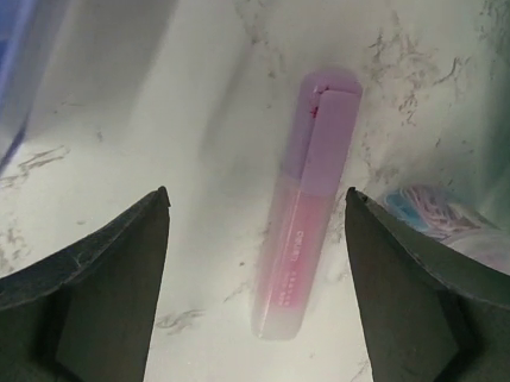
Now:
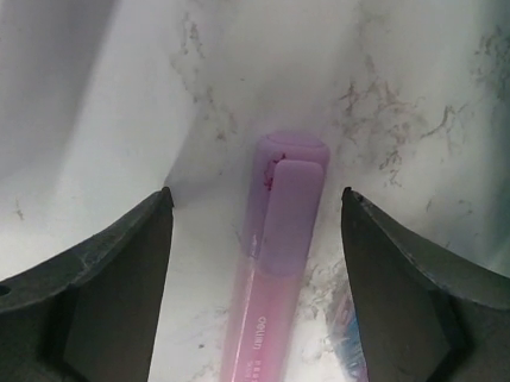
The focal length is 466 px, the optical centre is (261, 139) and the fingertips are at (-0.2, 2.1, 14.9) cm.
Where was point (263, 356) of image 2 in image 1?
[298, 267]
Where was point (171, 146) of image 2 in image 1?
[230, 81]
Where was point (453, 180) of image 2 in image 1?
[458, 122]
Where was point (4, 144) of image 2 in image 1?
[91, 75]
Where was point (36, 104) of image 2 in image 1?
[120, 42]
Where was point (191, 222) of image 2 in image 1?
[240, 149]
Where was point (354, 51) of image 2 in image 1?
[383, 7]
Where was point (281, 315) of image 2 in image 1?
[315, 231]
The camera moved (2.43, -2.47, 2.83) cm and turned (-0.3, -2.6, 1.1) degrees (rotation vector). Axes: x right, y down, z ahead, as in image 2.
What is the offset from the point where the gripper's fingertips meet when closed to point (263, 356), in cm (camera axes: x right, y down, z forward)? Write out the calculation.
In image 1: (298, 267)
Lens distortion: small
Corrected for the turn = (298, 267) rotated by (0.3, 2.6, -1.1) degrees = (322, 264)
Parallax in y = 264 − 356 = -92 px
Pixels from centre = 264 − 139 = 125 px
Depth = (focal length × move down − pixels from centre × move ahead) / parallax = (466 × (-2.47) − 125 × 2.83) / (-92) = (-1151.02 − 353.75) / (-92) = -1504.77 / (-92) = 16.4 cm
Right of the camera = (x − centre x) × depth / focal length = (263 − 261) × 16.4 / 466 = 0.1 cm
Down from the camera = (y − centre y) × depth / focal length = (356 − 139) × 16.4 / 466 = 7.6 cm
Offset = (right, down, depth) − fingertips = (0.1, 7.6, 16.4) − (-0.2, 2.1, 14.9) = (0.3, 5.5, 1.5) cm
Between the fingers? no
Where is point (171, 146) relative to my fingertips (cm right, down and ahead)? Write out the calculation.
In image 1: (230, 81)
Lens distortion: small
Corrected for the turn = (230, 81) rotated by (0.3, 2.6, -1.1) degrees = (250, 79)
Parallax in x = 250 − 171 = 79 px
Pixels from centre = 250 − 261 = -11 px
Depth = (focal length × move right − pixels from centre × move ahead) / parallax = (466 × 2.43 − (-11) × 2.83) / 79 = (1132.38 − (-31.13)) / 79 = 1163.51 / 79 = 14.7 cm
Right of the camera = (x − centre x) × depth / focal length = (171 − 261) × 14.7 / 466 = -2.8 cm
Down from the camera = (y − centre y) × depth / focal length = (146 − 139) × 14.7 / 466 = 0.2 cm
Offset = (right, down, depth) − fingertips = (-2.8, 0.2, 14.7) − (-0.2, 2.1, 14.9) = (-2.6, -1.9, -0.2) cm
Between the fingers? maybe
